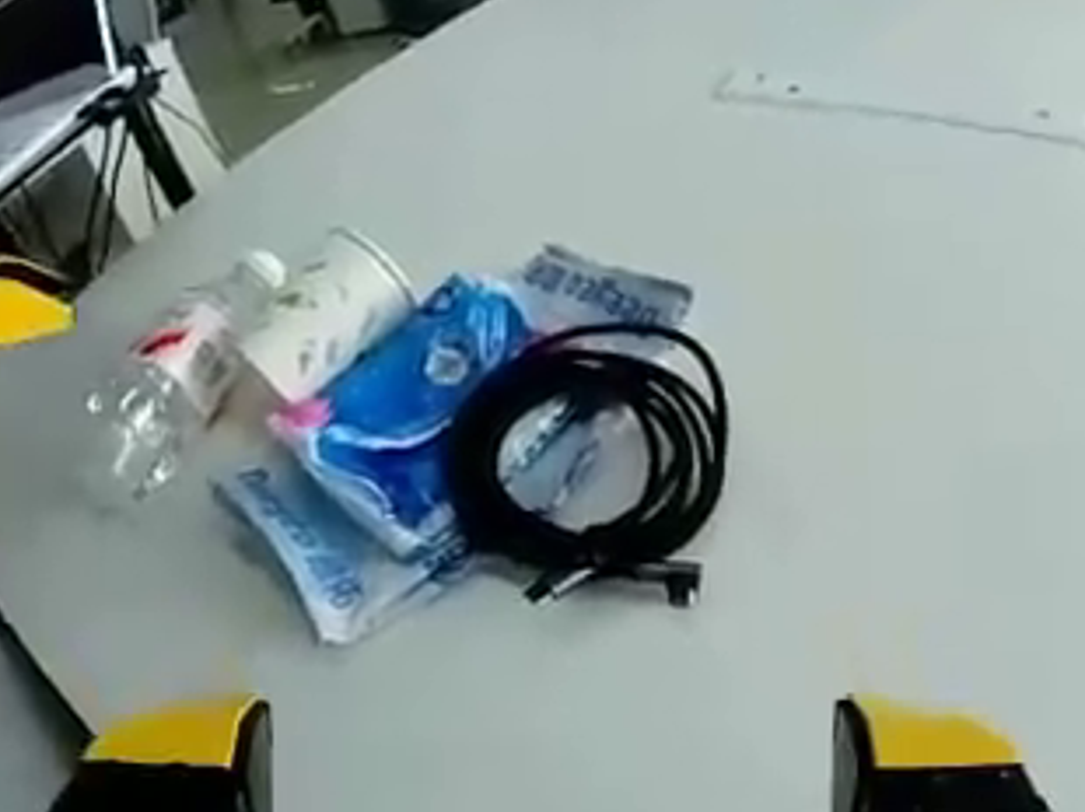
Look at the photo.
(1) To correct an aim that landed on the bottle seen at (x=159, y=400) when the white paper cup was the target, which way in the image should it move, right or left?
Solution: right
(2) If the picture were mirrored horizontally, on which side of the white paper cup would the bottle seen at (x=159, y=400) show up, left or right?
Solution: right
